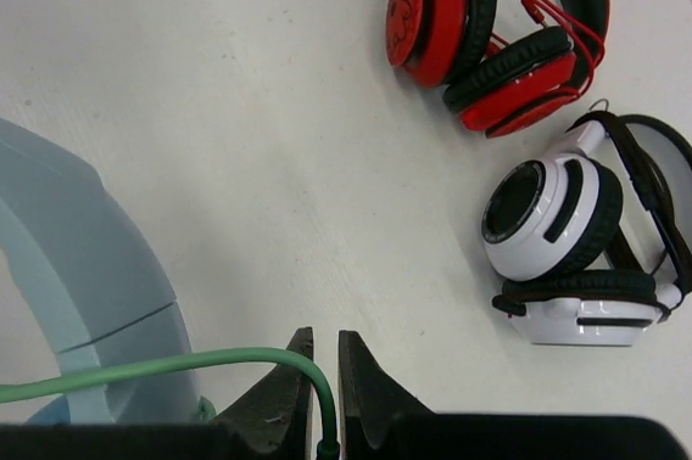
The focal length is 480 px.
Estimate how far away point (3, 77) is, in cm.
33.4
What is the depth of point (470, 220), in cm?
38.8
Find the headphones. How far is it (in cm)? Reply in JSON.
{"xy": [440, 18], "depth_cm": 30.1}
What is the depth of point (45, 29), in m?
0.34
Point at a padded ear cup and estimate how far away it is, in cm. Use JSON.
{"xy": [537, 49], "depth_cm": 30.4}
